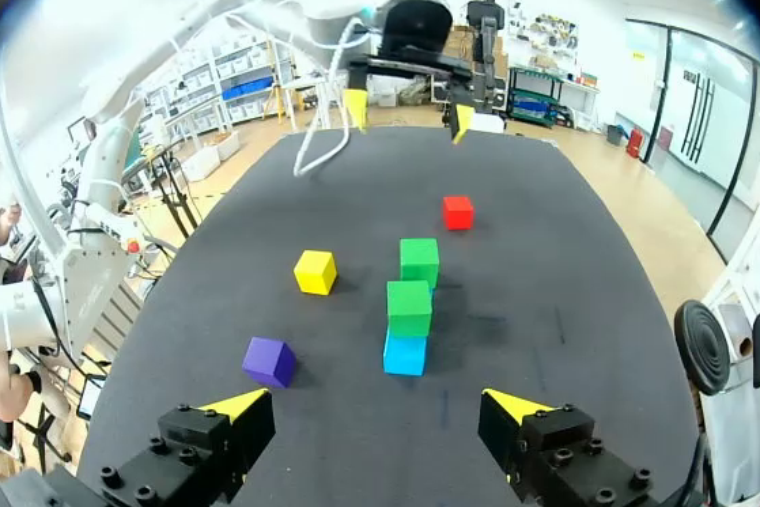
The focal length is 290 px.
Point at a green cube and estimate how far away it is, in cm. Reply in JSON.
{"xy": [409, 299], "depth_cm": 19.6}
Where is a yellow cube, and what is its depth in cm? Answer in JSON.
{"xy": [316, 268], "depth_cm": 26.3}
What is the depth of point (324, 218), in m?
0.365
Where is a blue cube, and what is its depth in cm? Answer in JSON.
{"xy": [403, 351], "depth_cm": 20.8}
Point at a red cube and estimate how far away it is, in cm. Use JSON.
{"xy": [457, 211], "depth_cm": 31.9}
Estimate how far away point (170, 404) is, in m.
0.203
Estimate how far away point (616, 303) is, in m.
0.249
